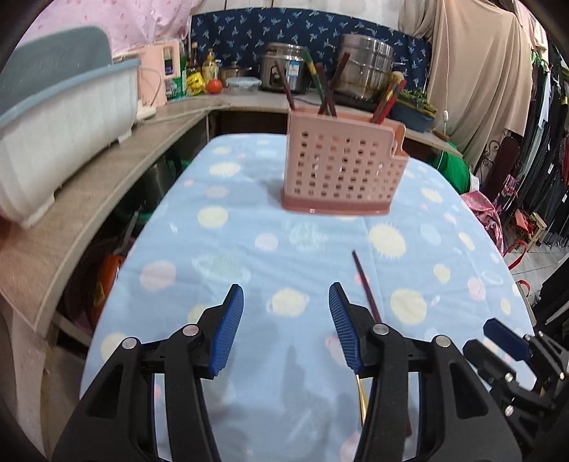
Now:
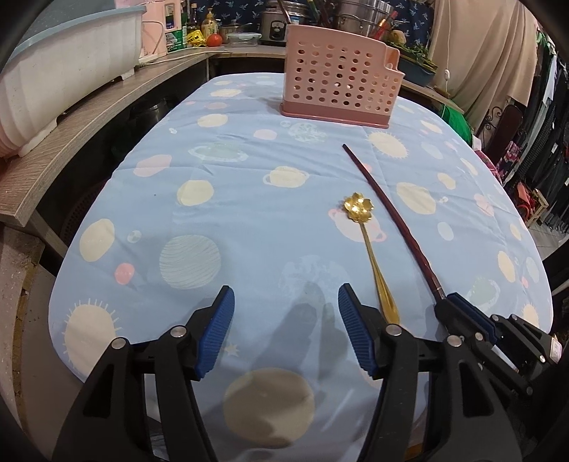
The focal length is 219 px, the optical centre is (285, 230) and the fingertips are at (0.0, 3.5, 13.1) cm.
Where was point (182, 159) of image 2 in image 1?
[187, 272]
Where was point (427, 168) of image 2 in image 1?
[423, 262]
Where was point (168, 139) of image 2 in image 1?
[170, 239]
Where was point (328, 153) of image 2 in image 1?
[327, 266]
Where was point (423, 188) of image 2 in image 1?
[417, 293]
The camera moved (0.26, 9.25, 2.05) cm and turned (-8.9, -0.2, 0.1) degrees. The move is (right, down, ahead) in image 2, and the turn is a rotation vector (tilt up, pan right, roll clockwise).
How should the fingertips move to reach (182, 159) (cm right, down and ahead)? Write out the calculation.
Same point in image 1: (187, 272)
Lens distortion: too large to triangulate
Depth: about 21.6 cm
Right of the camera: about -11.4 cm
Down from the camera: about -7.9 cm
From the fingertips = (right, down, depth) - fingertips = (-11.4, -7.9, 21.6) - (0.0, 3.5, 13.1) = (-11.4, -11.4, 8.5) cm
If I closed now, would that point be between the fingertips? no
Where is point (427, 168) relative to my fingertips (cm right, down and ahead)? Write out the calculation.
Same point in image 1: (423, 262)
Lens distortion: too large to triangulate
Depth: about 25.3 cm
Right of the camera: about 20.1 cm
Down from the camera: about -8.7 cm
From the fingertips = (right, down, depth) - fingertips = (20.1, -8.7, 25.3) - (0.0, 3.5, 13.1) = (20.1, -12.2, 12.2) cm
If I closed now, would that point be between the fingertips? no
